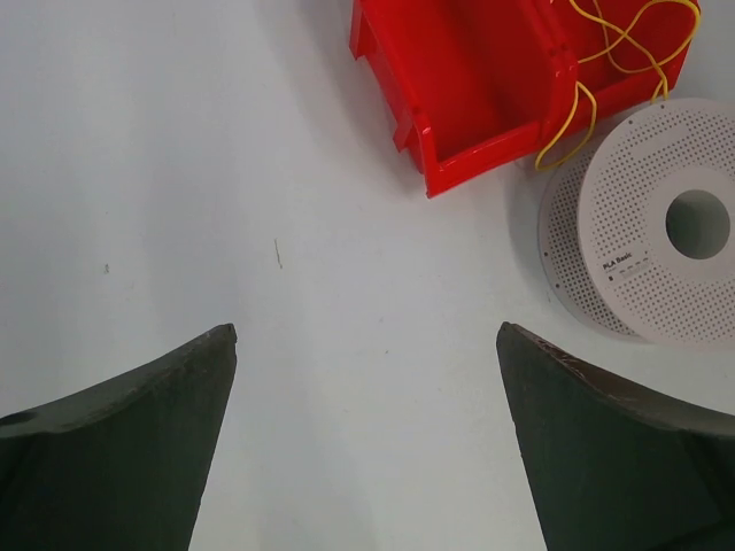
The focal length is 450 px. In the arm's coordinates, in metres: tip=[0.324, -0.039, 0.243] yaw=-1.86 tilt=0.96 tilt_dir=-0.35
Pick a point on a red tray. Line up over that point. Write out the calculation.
Red tray: pixel (478, 75)
Where the gripper would land: (346, 321)
Error right in the image ~ 0.117 m
Error up in the image ~ 0.217 m
Image right, in the arm's axes = (cos(yaw), sin(yaw)) = (cos(-1.86), sin(-1.86)) = (-0.285, -0.958)
Image up, in the arm's axes = (-sin(yaw), cos(yaw)) = (0.958, -0.285)
Move = error right * image right + error up * image up = 0.117 * (-0.285, -0.958) + 0.217 * (0.958, -0.285) = (0.175, -0.174) m
Target = tip + move = (0.324, -0.039) + (0.175, -0.174) = (0.499, -0.213) m
Length of the move = sqrt(0.175**2 + (-0.174)**2) = 0.247 m
Lined up already (within 0.02 m)? 0.247 >= 0.02, so no
